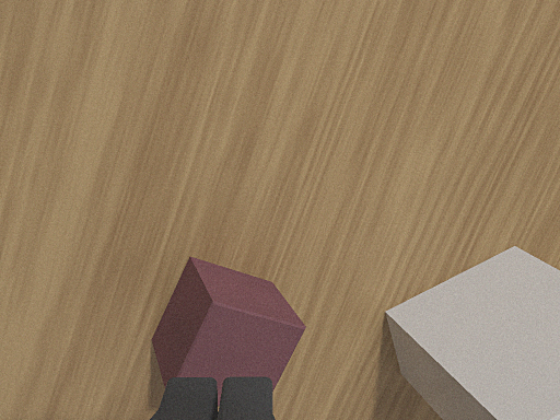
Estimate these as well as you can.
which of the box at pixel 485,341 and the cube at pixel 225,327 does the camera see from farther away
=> the box
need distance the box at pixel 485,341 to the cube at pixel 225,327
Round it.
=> 11 centimeters
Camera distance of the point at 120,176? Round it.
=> 21 centimeters
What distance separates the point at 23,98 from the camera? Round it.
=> 19 centimeters
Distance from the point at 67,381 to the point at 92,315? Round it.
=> 3 centimeters
